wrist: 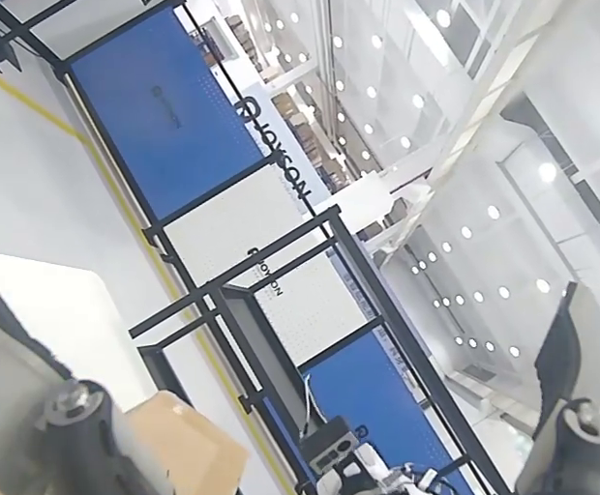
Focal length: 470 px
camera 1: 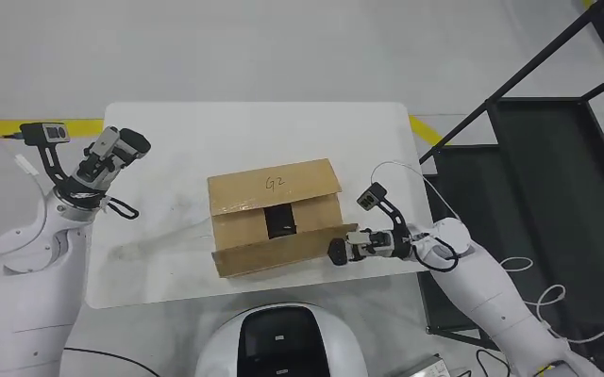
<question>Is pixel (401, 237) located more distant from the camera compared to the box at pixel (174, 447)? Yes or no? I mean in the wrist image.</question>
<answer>Yes</answer>
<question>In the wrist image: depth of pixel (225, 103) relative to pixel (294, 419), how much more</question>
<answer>8.1 ft</answer>
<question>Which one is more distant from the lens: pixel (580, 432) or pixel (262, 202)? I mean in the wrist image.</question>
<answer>Pixel (262, 202)</answer>
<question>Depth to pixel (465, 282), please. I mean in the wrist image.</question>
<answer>20.4 ft</answer>
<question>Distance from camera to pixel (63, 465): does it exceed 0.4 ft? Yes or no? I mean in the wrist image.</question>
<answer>No</answer>
